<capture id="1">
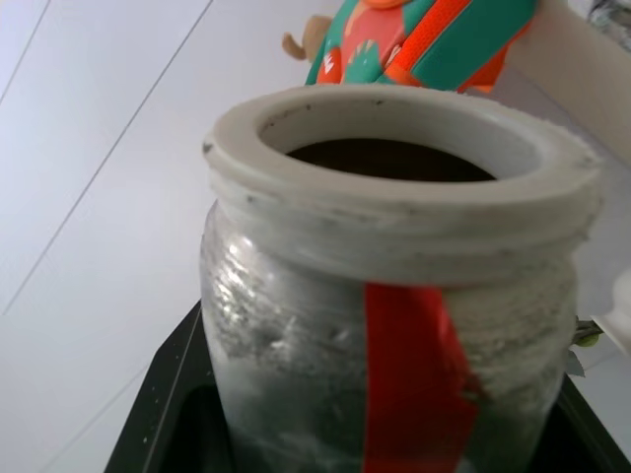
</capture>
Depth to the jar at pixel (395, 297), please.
5.6cm.
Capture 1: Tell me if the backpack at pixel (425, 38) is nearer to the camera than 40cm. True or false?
True.
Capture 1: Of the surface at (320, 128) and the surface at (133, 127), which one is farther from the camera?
The surface at (133, 127).
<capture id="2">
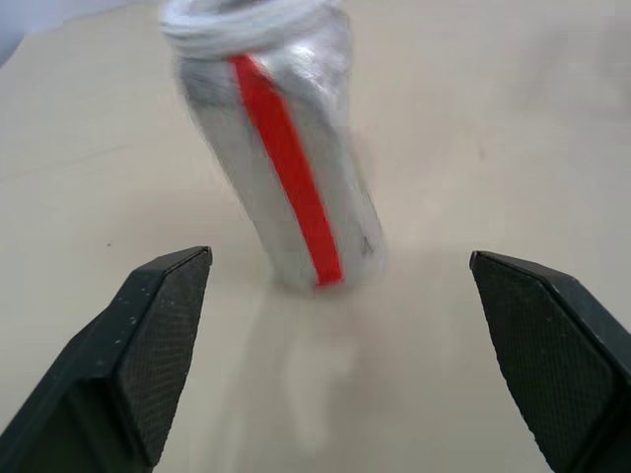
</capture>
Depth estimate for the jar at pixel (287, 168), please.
12.1cm.
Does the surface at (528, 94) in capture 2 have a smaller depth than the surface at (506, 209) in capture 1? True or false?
False.
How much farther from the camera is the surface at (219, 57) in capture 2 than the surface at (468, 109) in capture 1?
3.7cm.
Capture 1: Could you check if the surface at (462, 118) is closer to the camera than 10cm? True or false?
True.
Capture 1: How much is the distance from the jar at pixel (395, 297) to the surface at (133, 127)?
62.9cm.
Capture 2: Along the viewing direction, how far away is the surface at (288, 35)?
9.9cm.
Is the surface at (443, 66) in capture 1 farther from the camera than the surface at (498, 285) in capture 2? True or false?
True.
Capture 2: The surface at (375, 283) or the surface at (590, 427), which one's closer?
The surface at (590, 427).
